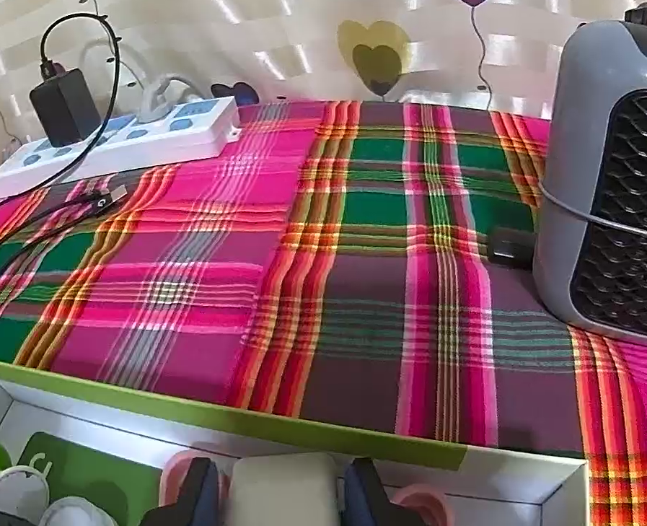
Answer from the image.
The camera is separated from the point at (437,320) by 18.5 centimetres.
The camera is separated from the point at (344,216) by 25.2 centimetres.
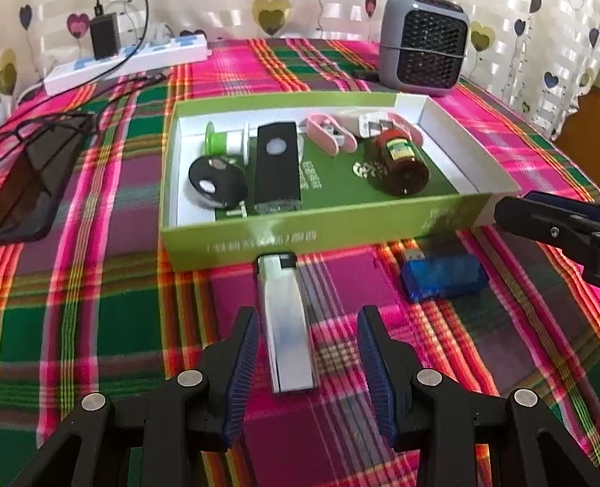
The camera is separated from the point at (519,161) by 29.5 centimetres.
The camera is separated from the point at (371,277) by 18.4 centimetres.
